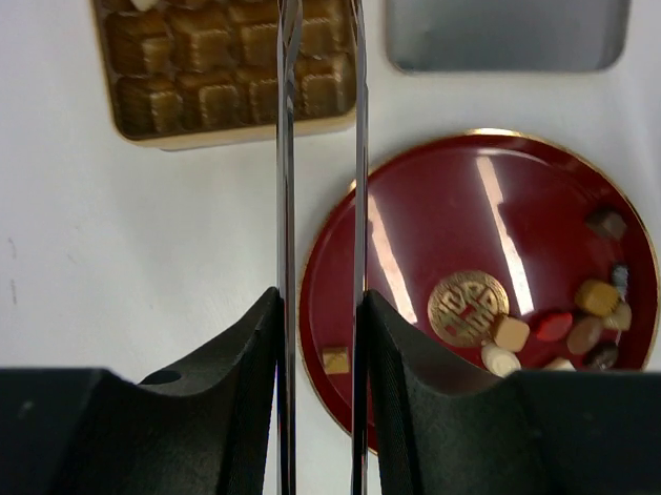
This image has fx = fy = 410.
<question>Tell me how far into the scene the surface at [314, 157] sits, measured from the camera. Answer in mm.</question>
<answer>351 millimeters.</answer>
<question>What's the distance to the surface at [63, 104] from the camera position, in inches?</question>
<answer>13.6 inches.</answer>
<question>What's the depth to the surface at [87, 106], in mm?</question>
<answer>346 millimeters.</answer>
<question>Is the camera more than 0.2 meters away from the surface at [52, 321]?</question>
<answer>Yes.</answer>
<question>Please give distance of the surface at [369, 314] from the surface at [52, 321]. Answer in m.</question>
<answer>0.371 meters.</answer>
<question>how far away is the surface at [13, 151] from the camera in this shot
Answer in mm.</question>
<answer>352 millimeters.</answer>
